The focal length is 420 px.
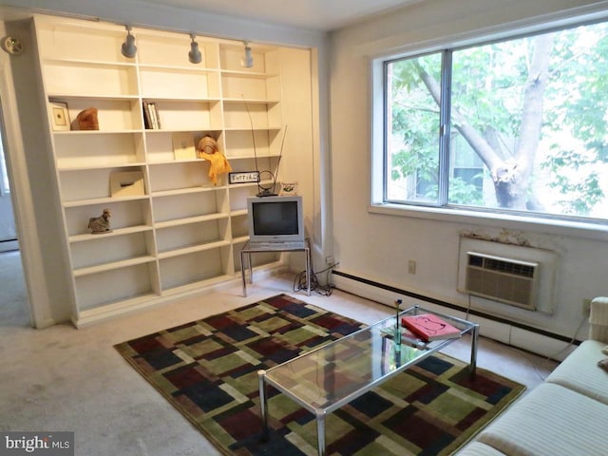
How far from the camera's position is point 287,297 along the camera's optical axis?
3.86m

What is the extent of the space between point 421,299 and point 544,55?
189cm

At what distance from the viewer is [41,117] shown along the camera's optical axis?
3.15 metres

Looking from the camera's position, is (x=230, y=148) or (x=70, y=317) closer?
(x=70, y=317)

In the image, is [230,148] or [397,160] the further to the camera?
[230,148]

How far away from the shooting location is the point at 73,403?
236 centimetres

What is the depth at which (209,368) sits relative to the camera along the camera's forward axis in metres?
2.69

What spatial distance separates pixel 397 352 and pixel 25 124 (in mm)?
3024

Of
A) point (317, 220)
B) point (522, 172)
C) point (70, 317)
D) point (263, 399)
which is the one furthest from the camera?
point (317, 220)

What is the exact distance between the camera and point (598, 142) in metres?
2.49

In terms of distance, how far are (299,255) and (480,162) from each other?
211 centimetres

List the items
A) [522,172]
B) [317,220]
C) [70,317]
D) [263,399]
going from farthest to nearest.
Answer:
[317,220], [70,317], [522,172], [263,399]

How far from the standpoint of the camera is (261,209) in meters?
3.84

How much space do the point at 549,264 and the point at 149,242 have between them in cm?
312

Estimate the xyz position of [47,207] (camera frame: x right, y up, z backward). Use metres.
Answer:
(-1.97, 0.16, -3.26)

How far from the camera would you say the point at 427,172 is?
338cm

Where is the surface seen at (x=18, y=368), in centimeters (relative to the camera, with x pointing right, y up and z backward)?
(-186, -91, -276)

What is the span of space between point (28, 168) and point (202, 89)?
5.33ft

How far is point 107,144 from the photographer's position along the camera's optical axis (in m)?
3.53

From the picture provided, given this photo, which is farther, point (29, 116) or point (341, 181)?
point (341, 181)

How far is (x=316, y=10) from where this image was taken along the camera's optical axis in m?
3.11

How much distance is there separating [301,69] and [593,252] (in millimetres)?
2823

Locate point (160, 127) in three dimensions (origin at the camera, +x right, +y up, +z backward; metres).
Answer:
(-1.25, 0.87, -3.67)
